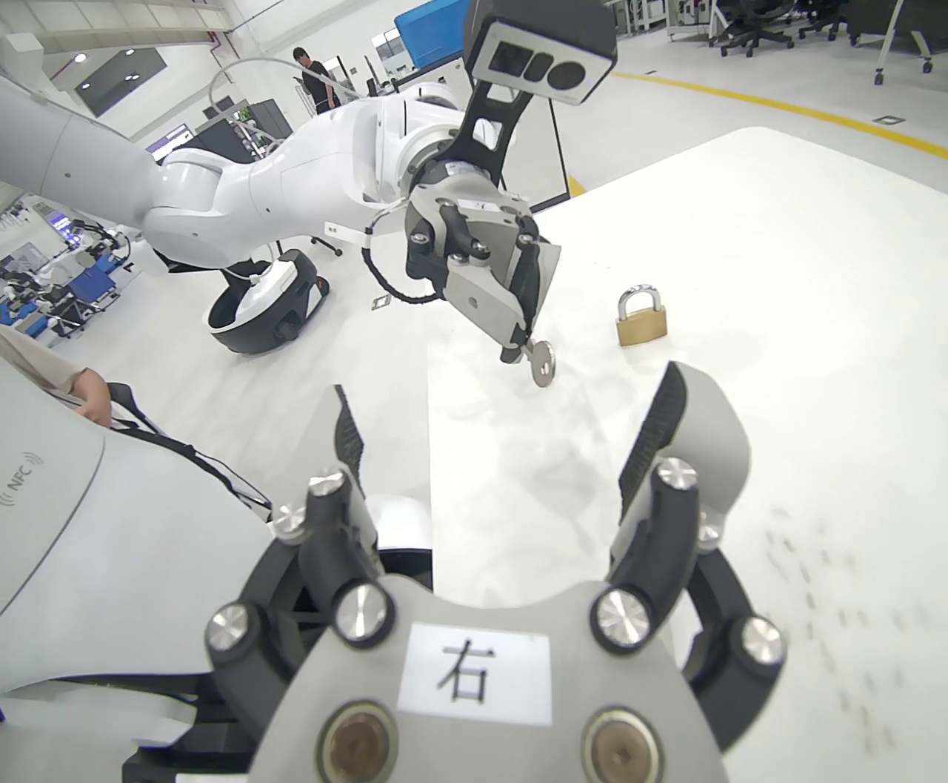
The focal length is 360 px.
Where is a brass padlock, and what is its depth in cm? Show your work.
Position in the image: (637, 327)
Endpoints: (618, 318), (664, 309)
Apparent size = √((664 - 618)² + (318 - 309)²) = 47 px
Physical size ≈ 4.0 cm
Distance = focal length · physical size / apparent size = 360 · 4.0 / 47 = 30.6 cm
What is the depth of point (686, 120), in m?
2.388
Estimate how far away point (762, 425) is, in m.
0.248
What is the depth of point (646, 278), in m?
0.398
